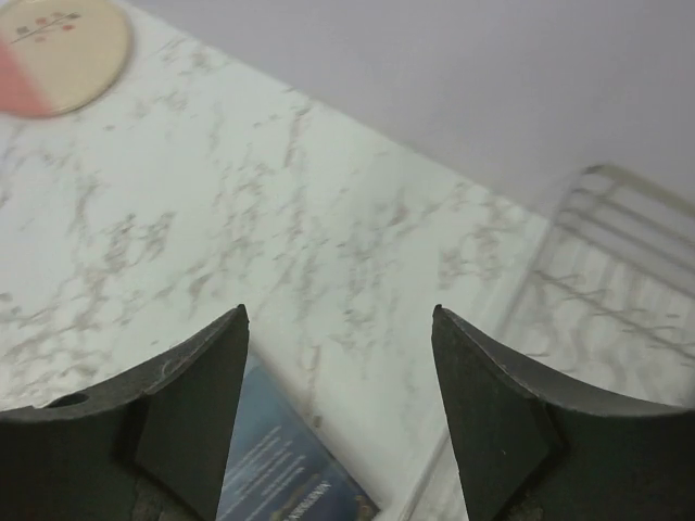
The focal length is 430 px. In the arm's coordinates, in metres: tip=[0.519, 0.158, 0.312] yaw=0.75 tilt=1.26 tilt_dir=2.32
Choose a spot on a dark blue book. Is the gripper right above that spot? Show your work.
Dark blue book: at (283, 477)
Spot straight below the gripper: (335, 397)
Offset right in the picture ≈ -0.045 m
Offset up in the picture ≈ -0.069 m
Picture right, in the arm's axes = (cos(yaw), sin(yaw)) = (cos(0.75), sin(0.75)) = (0.732, 0.682)
Picture up, in the arm's axes = (-sin(yaw), cos(yaw)) = (-0.682, 0.732)
Move = offset right × picture right + offset up × picture up = -0.045 × (0.732, 0.682) + (-0.069) × (-0.682, 0.732) = (0.014, -0.081) m
Target = tip + move = (0.519, 0.158) + (0.014, -0.081) = (0.533, 0.077) m
Length of the move = √(0.014² + (-0.081)²) = 0.082 m
Lined up (within 0.02 m)? 0.082 ≥ 0.02, so no
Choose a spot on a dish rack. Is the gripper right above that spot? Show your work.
Dish rack: at (602, 309)
Spot straight below the gripper: (335, 397)
Offset right in the picture ≈ 0.281 m
Offset up in the picture ≈ 0.086 m
Picture right, in the arm's axes = (cos(yaw), sin(yaw)) = (cos(0.75), sin(0.75)) = (0.732, 0.682)
Picture up, in the arm's axes = (-sin(yaw), cos(yaw)) = (-0.682, 0.732)
Move = offset right × picture right + offset up × picture up = 0.281 × (0.732, 0.682) + 0.086 × (-0.682, 0.732) = (0.147, 0.255) m
Target = tip + move = (0.519, 0.158) + (0.147, 0.255) = (0.666, 0.413) m
Length of the move = √(0.147² + 0.255²) = 0.294 m
Lined up (within 0.02 m)? 0.294 ≥ 0.02, so no
